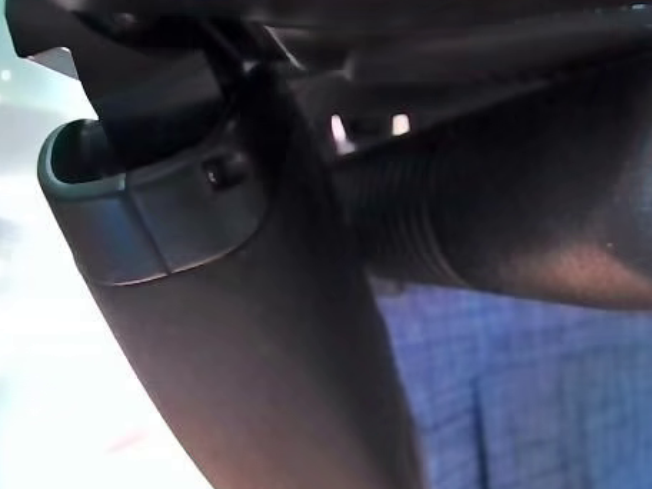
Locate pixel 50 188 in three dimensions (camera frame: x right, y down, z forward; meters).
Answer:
(-0.041, -0.008, 0.070)

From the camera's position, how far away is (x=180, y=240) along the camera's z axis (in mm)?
68

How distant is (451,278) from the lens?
0.093m

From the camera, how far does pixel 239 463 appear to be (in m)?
0.085

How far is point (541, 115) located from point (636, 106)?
15mm

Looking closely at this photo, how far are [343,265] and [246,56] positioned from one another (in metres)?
0.037

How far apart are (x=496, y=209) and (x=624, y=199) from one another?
0.83 inches

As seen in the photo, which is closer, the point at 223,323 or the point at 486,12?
the point at 486,12

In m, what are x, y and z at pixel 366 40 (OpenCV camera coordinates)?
(0.006, -0.028, 0.060)

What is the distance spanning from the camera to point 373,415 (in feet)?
0.278

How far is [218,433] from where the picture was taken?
0.273ft

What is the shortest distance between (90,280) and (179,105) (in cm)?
3.2

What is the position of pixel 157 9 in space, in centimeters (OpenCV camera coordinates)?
(-2.1, -2.9, 5.7)

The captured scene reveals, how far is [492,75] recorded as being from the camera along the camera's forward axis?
6.7cm

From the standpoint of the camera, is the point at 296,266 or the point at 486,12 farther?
the point at 296,266

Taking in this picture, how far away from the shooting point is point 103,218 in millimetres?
68

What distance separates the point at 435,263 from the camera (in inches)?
3.69

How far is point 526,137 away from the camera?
2.90 inches

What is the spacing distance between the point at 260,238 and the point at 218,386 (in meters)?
0.029
